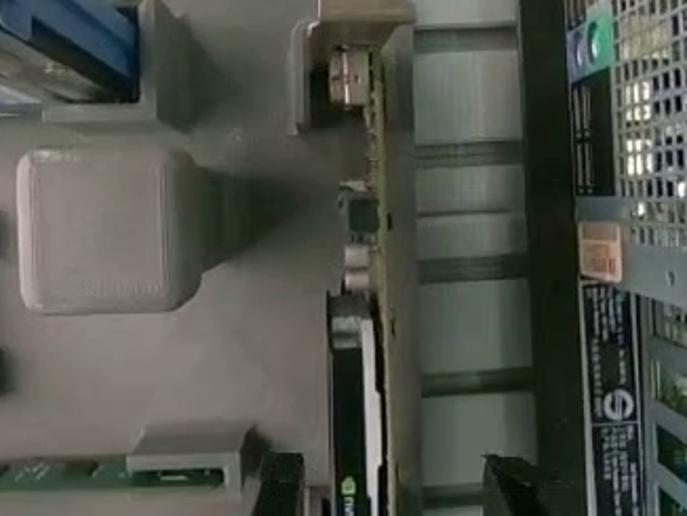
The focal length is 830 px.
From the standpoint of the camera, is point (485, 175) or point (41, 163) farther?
point (485, 175)

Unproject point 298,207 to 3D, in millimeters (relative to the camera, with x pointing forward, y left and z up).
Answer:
(281, 15, 17)

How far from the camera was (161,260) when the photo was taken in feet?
0.47

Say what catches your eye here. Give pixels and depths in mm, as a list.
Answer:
- gpu (355,424): 209 mm

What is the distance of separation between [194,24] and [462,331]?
14.0 cm

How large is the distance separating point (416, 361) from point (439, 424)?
0.086ft

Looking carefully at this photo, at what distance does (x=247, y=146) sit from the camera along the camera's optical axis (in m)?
0.28

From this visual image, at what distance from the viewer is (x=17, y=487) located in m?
0.26

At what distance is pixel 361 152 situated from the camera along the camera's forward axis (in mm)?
280

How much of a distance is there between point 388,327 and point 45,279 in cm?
9.2

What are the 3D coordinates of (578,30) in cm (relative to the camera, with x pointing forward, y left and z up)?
(25.4, -7.3, 7.1)

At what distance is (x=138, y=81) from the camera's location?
0.793 feet

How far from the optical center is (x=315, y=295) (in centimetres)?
28.4

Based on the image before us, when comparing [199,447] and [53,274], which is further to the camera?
[199,447]

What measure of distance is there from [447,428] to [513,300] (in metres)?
0.05

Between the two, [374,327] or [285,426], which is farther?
[285,426]

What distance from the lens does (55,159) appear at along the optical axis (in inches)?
5.53

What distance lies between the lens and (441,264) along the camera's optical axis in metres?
0.29
